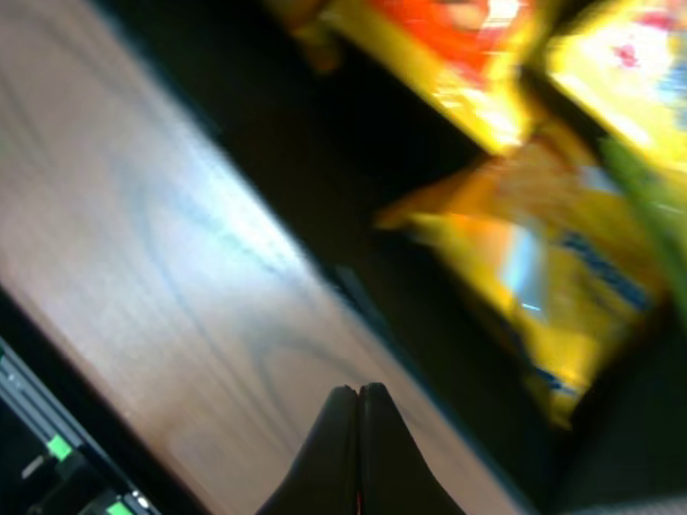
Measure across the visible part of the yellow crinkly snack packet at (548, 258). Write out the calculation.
Physical span ≈ 5.7 cm
Edges: (471, 170), (623, 344)
Span in the image = √((623 - 471)² + (344 - 170)²) = 231 px
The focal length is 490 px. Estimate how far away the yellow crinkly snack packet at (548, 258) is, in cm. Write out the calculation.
Distance from the camera = focal length × physical span / span in the image = 490 × 5.7 / 231 = 12.1 cm
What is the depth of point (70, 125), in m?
0.23
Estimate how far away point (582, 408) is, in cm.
12.8
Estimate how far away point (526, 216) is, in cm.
12.0
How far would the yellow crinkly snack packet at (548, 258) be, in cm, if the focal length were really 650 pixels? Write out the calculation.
Distance from the camera = focal length × physical span / span in the image = 650 × 5.7 / 231 = 16.0 cm
